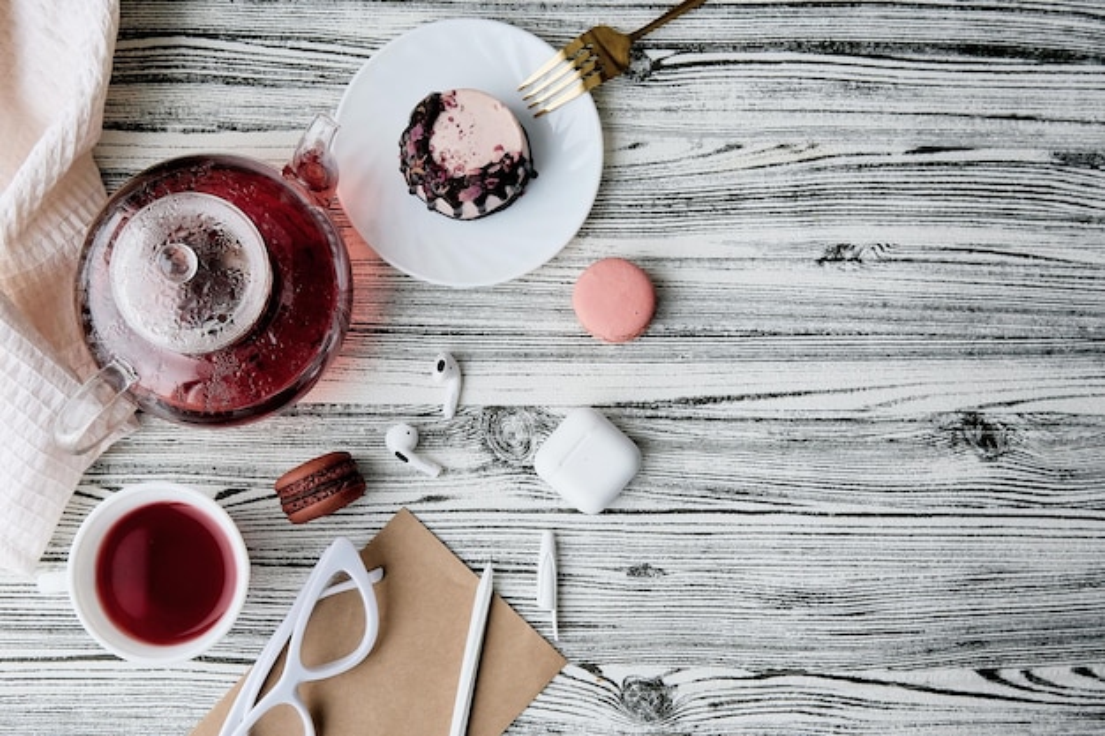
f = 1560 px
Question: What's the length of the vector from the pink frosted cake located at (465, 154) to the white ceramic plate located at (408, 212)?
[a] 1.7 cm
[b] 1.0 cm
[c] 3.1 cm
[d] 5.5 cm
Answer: [d]

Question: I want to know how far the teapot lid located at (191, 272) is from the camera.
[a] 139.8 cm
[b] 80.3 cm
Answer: [b]

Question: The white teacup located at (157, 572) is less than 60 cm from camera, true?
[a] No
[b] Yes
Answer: [a]

